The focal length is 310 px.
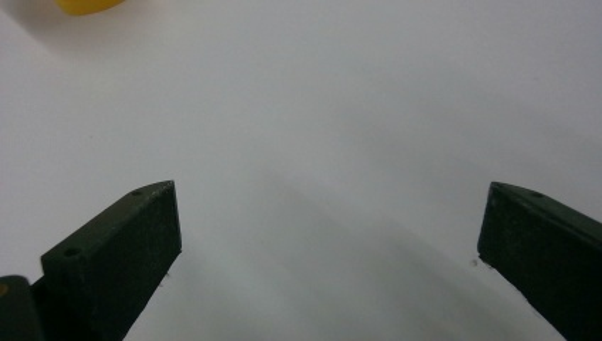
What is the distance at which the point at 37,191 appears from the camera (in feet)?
0.487

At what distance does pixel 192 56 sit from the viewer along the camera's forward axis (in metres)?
0.184

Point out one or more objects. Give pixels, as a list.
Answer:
- orange bowl [85, 6]

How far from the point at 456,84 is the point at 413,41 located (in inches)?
1.48

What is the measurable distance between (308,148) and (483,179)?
8.2 centimetres

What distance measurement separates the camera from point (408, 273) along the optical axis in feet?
0.410

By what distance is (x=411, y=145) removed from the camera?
151 mm

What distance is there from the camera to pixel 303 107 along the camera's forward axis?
0.537 ft

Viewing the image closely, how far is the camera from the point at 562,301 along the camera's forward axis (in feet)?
0.221

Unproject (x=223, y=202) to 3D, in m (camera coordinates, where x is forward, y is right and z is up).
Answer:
(0.142, -0.035, -0.015)

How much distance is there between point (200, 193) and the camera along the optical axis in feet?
0.472

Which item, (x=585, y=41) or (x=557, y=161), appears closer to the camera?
(x=557, y=161)

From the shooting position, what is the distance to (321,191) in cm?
14.2

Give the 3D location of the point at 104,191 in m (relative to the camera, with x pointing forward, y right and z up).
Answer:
(0.147, -0.094, -0.010)

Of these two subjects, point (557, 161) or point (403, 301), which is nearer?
point (403, 301)

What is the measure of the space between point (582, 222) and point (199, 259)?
12.5cm

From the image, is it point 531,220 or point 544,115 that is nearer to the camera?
point 531,220

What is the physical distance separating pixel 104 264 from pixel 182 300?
0.071 m
